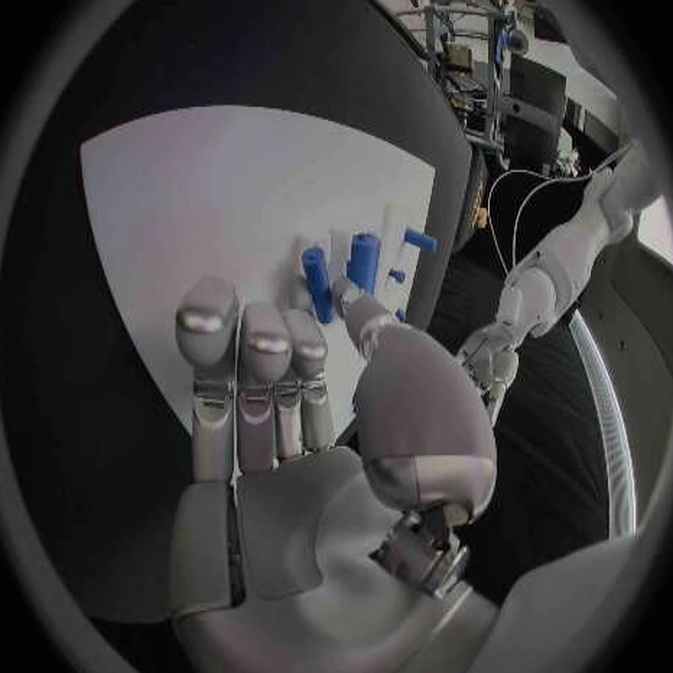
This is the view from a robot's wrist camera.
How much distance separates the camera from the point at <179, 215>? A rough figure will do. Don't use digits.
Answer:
three inches
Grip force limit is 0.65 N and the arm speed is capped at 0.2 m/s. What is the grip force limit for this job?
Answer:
The grip force limit is 0.65 N.
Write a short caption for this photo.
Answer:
Robot hand reaching over a white tabletop
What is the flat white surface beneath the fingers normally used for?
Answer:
Holding things to work on
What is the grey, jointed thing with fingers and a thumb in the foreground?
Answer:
A robotic hand
